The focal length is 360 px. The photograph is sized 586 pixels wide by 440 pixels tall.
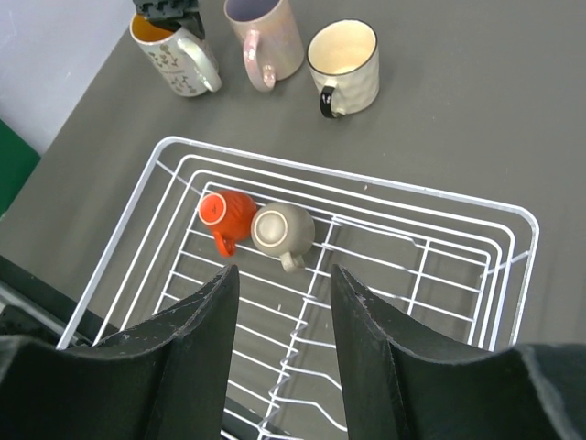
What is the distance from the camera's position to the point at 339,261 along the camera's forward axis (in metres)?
0.436

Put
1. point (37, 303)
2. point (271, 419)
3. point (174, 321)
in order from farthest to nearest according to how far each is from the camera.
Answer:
point (37, 303), point (271, 419), point (174, 321)

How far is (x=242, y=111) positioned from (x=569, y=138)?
1.424 ft

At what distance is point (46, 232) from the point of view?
1.933ft

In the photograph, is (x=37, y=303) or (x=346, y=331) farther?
(x=37, y=303)

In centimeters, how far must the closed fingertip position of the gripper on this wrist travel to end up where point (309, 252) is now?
29.9

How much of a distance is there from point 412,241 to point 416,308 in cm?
7.6

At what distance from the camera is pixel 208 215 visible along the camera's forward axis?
1.367ft

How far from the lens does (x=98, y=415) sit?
1.78 inches

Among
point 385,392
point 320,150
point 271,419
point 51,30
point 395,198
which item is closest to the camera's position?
point 385,392

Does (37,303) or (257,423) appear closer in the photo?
(257,423)

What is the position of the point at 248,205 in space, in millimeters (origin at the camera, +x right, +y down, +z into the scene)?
(-54, -21, 441)

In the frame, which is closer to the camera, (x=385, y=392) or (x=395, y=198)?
(x=385, y=392)

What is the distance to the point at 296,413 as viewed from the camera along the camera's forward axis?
1.279 feet

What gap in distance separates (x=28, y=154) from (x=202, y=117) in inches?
14.56

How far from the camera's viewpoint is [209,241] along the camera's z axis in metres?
0.495

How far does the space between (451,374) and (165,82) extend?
692mm

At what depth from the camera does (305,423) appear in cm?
38.5

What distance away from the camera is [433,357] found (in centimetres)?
6.0

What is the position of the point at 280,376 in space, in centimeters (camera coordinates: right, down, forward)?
(-1.4, 17.3, 40.5)

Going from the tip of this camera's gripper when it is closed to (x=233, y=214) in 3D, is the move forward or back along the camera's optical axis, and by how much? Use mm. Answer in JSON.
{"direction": "forward", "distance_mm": 273}

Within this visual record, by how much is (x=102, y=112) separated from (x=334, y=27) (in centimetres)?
45.1

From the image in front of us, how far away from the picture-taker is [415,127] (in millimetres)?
469

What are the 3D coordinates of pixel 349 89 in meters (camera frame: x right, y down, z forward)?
(0.071, -0.167, 0.449)

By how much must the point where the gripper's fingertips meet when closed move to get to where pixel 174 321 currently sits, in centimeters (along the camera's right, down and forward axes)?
(-2.5, 0.4, -6.3)

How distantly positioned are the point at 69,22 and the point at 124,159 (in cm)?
32.5

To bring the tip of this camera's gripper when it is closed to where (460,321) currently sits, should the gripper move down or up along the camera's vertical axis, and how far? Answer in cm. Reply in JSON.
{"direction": "down", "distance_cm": 8.4}
